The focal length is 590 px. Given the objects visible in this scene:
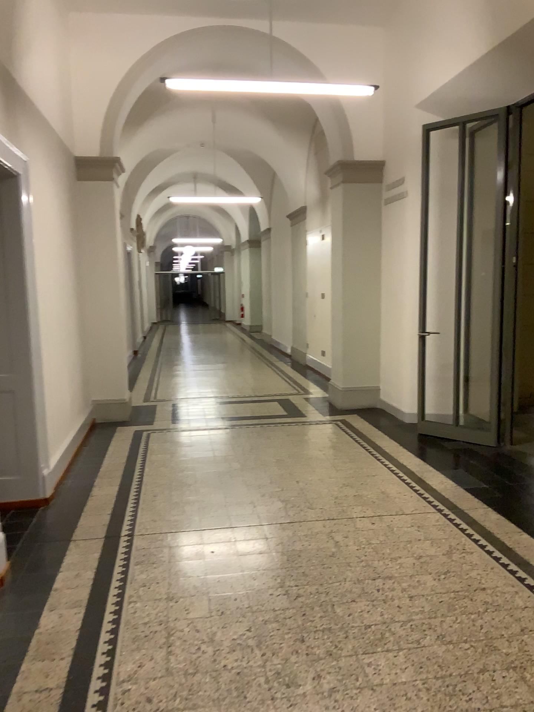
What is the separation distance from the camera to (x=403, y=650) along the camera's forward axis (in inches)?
99.3

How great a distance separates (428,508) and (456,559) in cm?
74

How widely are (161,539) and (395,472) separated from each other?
6.82 feet

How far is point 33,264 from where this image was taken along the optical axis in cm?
425

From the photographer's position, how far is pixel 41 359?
4875 mm

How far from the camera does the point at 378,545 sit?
3.51 m

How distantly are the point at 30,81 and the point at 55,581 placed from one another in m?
3.50

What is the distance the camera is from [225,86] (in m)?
4.14

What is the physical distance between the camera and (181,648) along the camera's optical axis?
8.38 ft

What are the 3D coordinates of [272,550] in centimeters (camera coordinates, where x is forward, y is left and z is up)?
(347, -4, -119)

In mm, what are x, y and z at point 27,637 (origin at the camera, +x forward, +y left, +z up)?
(2633, 1066, -1293)

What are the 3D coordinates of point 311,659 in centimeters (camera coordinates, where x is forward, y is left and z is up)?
(248, -19, -131)

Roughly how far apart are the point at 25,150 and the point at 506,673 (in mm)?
4080

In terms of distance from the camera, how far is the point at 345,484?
15.1 feet

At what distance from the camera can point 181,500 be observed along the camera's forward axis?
429cm

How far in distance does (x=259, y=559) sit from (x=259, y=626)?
66 cm

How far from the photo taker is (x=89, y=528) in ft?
12.4
